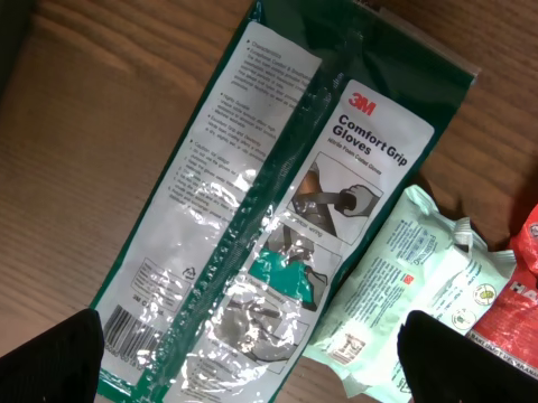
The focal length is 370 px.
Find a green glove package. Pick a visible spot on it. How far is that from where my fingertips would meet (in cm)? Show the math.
Where the fingertips would meet: at (244, 330), depth ~ 9.5 cm
Green glove package: at (333, 95), depth ~ 21.1 cm
Ahead = object depth - fingertip depth = 21.1 - 9.5 = 11.6 cm
Right of the fingertips ~ 5.0 cm
Down from the fingertips ~ -9.6 cm
Distance = sqrt(ahead**2 + right**2 + down**2) = sqrt(11.6**2 + 5.0**2 + (-9.6)**2) = 15.9 cm
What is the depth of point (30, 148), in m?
0.239
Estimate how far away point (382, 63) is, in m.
0.215
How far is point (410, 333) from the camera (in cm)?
9.0
